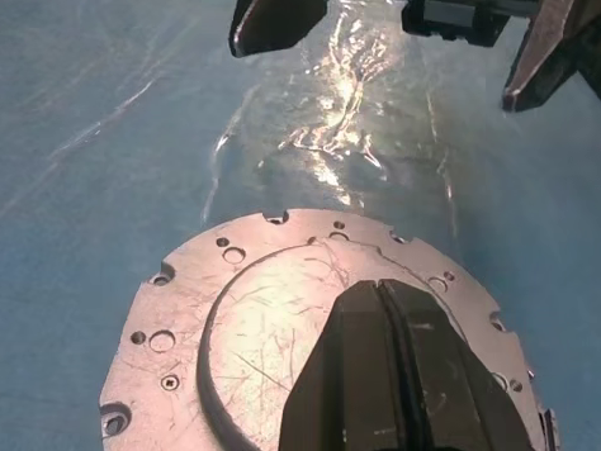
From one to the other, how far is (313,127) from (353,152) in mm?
29

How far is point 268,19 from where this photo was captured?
0.143 metres

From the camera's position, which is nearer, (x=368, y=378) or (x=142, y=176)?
(x=368, y=378)

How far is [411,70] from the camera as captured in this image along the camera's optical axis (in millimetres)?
340

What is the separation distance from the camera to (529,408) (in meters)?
0.099

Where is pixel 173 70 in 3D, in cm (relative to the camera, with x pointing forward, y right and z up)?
(30.0, -7.4, 9.1)

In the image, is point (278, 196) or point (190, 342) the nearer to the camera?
point (190, 342)

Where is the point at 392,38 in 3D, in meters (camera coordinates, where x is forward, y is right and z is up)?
(0.381, 0.070, 0.141)

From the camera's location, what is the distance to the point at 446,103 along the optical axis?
30.8 centimetres

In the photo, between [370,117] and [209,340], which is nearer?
[209,340]

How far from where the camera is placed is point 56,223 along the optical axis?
190 mm

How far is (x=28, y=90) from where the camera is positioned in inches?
10.28

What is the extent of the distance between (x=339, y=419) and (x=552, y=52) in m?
0.091

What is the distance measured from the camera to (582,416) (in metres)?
0.147

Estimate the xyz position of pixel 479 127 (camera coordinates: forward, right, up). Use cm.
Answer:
(28.8, 10.4, 5.7)

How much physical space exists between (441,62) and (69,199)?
0.269m

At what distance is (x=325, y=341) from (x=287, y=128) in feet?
0.644

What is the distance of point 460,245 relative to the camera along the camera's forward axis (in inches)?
8.08

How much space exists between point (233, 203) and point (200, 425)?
0.429 ft

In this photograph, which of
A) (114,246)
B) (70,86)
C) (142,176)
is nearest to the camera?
(114,246)

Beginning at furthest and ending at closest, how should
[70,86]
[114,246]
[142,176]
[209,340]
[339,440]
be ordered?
1. [70,86]
2. [142,176]
3. [114,246]
4. [209,340]
5. [339,440]

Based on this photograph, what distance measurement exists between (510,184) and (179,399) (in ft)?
0.672

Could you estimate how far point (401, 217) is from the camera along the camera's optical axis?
216 millimetres
